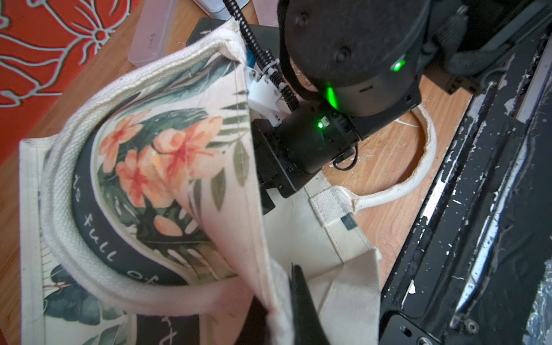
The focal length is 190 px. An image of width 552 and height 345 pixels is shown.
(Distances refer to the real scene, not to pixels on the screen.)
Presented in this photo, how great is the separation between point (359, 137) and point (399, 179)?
0.457 ft

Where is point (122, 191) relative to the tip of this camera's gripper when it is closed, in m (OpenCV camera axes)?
(-0.092, -0.037, 0.018)

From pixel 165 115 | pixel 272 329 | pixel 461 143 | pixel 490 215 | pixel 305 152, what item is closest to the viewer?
pixel 272 329

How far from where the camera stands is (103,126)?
0.404ft

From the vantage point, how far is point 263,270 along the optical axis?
0.231 ft

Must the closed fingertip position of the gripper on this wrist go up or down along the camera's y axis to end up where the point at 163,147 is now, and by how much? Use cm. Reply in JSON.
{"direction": "up", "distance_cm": 6.0}

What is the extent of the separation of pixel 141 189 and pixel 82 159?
0.163 feet

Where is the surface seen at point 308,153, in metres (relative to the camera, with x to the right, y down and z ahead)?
(0.022, -0.010, 0.150)

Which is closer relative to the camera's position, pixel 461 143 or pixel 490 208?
pixel 490 208

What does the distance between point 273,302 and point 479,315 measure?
0.261m

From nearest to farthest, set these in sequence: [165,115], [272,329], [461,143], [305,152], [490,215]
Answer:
[272,329], [165,115], [305,152], [490,215], [461,143]

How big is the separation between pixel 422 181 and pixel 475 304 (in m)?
0.125

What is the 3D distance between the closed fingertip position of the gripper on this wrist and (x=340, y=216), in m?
0.153

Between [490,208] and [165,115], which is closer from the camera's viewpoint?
[165,115]

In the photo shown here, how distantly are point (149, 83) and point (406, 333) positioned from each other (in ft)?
1.011

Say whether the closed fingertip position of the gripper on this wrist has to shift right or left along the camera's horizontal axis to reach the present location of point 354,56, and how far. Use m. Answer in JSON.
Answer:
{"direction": "right", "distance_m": 0.032}

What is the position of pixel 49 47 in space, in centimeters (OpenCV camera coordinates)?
(-48.6, -23.6, 40.9)

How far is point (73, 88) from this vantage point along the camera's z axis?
432 millimetres

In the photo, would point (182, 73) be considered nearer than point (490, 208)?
Yes

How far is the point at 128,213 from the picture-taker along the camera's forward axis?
0.371ft

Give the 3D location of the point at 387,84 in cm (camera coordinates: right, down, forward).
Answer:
(5.2, -3.7, 9.2)

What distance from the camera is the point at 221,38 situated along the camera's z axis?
0.111 m

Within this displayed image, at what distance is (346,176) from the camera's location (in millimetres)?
259

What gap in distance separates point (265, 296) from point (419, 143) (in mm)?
273

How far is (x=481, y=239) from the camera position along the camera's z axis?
0.213m

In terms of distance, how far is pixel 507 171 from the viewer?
225 mm

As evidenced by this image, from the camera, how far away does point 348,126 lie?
141mm
